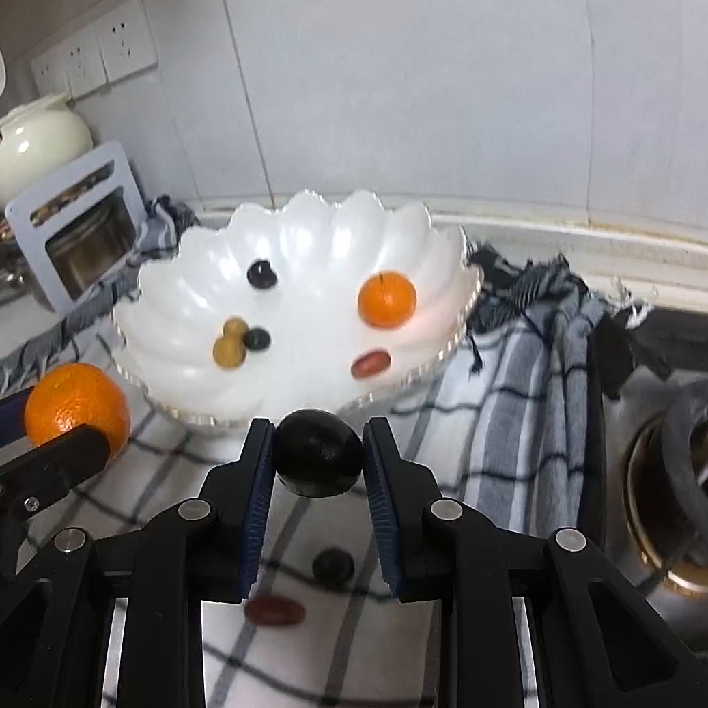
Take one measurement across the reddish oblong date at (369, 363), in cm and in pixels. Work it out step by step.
Actual size ≈ 2.9 cm
Opposite edges: (351, 370), (390, 357)
Size in pixels = sqrt((390 - 351)^2 + (370 - 357)^2) = 41 px
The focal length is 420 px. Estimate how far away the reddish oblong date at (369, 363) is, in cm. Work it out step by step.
Depth = focal length * actual size / size in pixels = 420 * 2.9 / 41 = 29.7 cm
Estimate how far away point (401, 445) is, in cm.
24.9
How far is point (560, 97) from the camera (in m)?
0.28
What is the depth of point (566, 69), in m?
0.26
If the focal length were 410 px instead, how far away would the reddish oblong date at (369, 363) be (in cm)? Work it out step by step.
Depth = focal length * actual size / size in pixels = 410 * 2.9 / 41 = 29.0 cm
